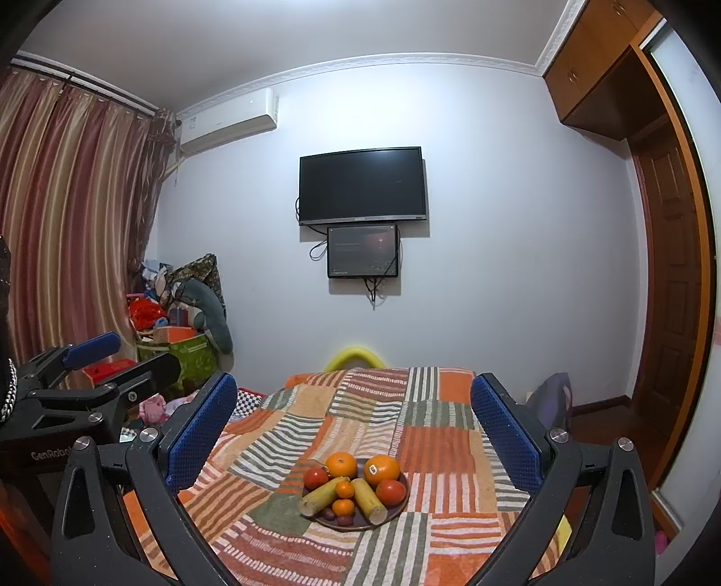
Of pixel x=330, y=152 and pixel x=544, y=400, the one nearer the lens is pixel x=544, y=400.
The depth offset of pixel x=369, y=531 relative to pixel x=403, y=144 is -1.15 m.
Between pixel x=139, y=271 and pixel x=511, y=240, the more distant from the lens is pixel x=139, y=271.
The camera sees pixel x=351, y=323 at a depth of 1.63 m.
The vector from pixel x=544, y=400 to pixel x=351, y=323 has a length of 1.24 m.
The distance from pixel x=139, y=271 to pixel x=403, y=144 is 2.09 m.
